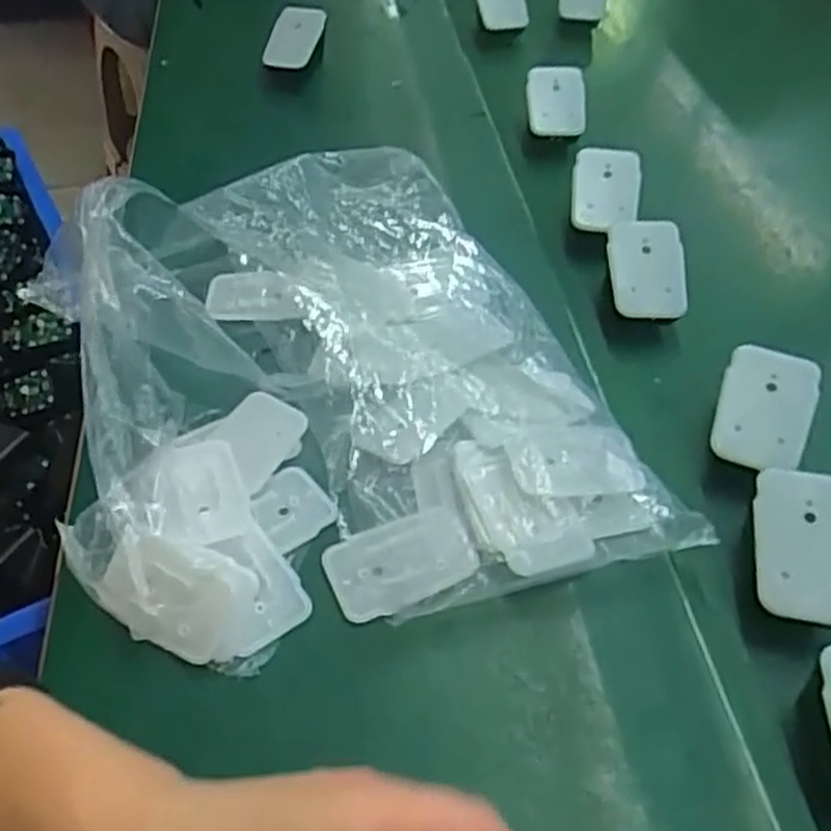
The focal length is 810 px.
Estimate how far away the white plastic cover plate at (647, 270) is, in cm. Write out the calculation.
Edge pixels: (647, 220), (647, 319)
True size ≈ 6.0 cm
Apparent size = 319 − 220 = 99 px
Depth = focal length × true size ÷ apparent size = 810 × 6.0 ÷ 99 = 49.1 cm
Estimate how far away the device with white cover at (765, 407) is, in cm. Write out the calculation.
Edge pixels: (780, 351), (749, 468)
True size ≈ 6.2 cm
Apparent size = √((780 − 749)² + (468 − 351)²) = 121 px
Depth = focal length × true size ÷ apparent size = 810 × 6.2 ÷ 121 = 41.5 cm
